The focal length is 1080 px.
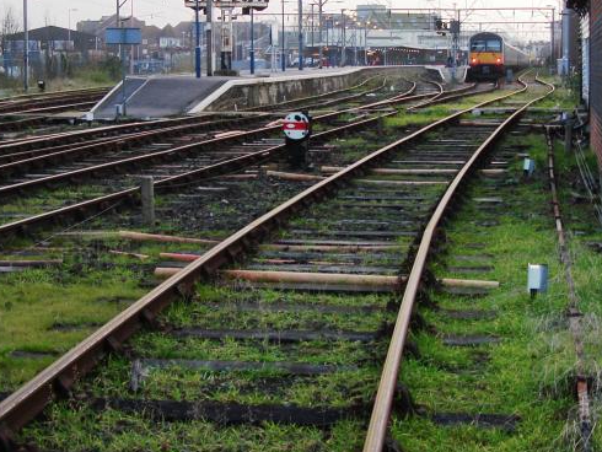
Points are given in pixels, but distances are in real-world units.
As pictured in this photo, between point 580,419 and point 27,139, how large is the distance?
58.3ft

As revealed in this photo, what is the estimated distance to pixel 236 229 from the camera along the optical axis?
10717 mm

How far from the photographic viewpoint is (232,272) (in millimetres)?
8550

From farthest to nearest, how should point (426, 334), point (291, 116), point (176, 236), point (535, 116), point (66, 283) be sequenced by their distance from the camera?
1. point (535, 116)
2. point (291, 116)
3. point (176, 236)
4. point (66, 283)
5. point (426, 334)

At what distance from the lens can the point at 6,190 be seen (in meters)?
13.3

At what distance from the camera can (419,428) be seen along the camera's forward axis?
5.20 m

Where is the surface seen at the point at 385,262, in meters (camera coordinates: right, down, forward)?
(0.71, 0.31, 9.16)

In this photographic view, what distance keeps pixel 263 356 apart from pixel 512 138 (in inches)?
685

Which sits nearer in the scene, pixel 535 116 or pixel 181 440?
pixel 181 440

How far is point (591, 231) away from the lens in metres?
10.8

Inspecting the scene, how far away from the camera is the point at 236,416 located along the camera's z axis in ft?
17.7

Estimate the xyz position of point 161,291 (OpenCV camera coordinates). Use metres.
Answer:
(-0.94, 0.44, 7.37)

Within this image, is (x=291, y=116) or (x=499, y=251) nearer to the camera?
(x=499, y=251)

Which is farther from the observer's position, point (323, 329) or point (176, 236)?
point (176, 236)

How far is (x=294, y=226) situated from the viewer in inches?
433

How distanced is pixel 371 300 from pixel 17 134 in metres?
17.3

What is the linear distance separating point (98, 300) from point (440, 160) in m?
10.7

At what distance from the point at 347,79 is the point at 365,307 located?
4908cm

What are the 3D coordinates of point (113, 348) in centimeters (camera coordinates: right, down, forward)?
(-108, 70, 632)

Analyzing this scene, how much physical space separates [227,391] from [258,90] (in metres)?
30.3

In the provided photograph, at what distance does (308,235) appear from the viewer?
34.5 feet

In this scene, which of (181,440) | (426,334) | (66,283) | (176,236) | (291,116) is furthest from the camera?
(291,116)

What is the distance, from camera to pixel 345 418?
17.5 feet
